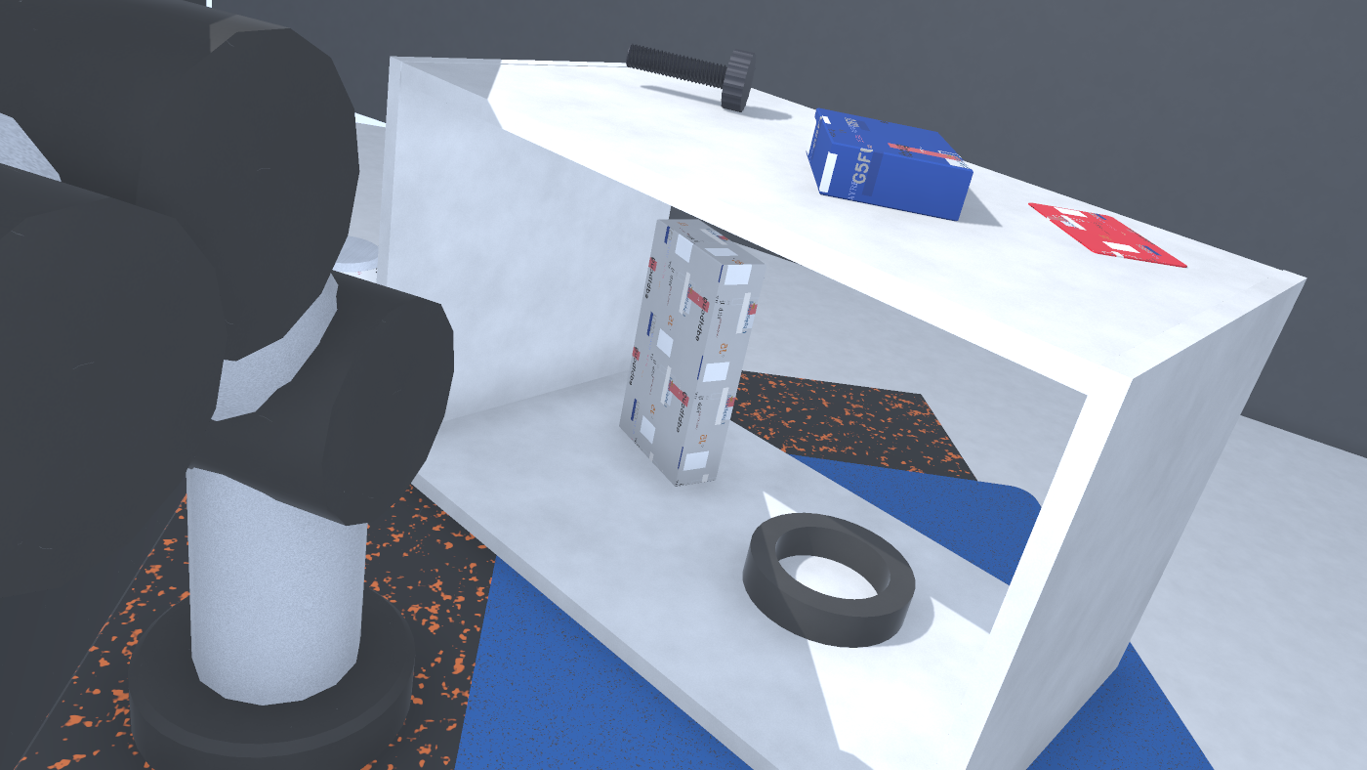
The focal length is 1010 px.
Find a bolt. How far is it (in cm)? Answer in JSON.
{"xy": [701, 71], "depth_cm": 66.2}
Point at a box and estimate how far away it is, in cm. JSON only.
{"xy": [689, 348], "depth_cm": 70.9}
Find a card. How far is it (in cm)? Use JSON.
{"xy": [1105, 235], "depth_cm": 54.6}
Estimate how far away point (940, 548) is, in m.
0.736
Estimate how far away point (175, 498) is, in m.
0.881
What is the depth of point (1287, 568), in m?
2.637
